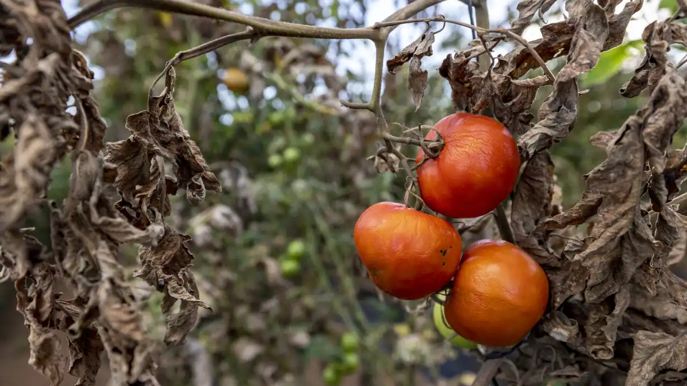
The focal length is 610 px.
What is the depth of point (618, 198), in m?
0.331
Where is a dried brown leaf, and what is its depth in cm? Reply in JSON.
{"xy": [165, 146], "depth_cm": 39.0}
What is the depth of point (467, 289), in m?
0.391
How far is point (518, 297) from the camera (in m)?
0.379
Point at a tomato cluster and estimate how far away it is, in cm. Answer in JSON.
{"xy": [438, 245], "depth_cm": 37.6}
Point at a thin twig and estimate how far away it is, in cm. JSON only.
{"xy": [480, 31], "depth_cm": 36.8}
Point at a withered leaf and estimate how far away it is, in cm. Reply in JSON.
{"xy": [609, 192], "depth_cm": 33.0}
